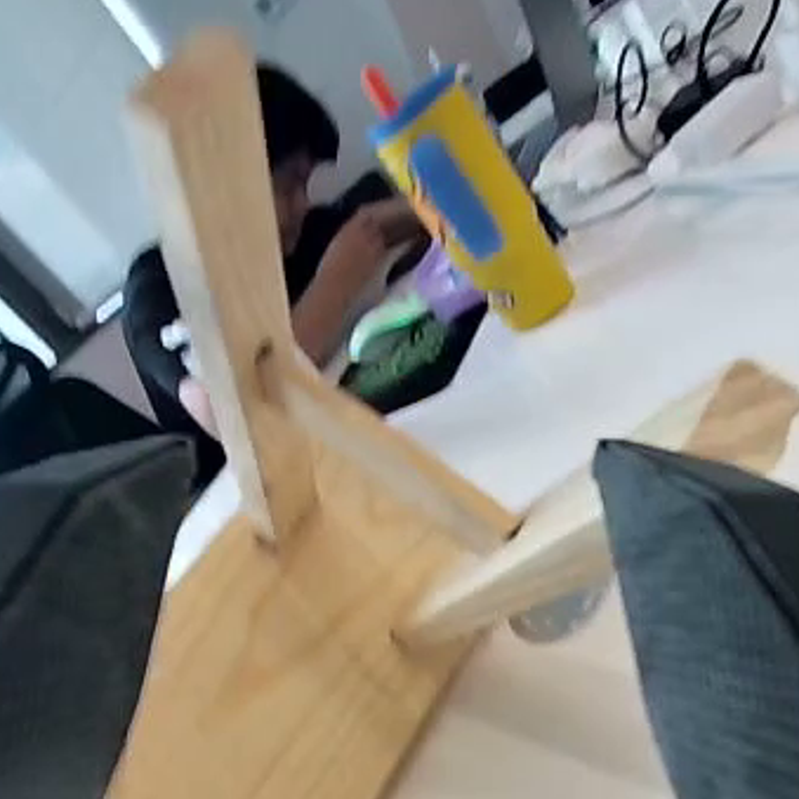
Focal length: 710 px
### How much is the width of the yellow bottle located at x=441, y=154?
0.076 m

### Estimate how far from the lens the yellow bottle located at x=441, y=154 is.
0.536 m

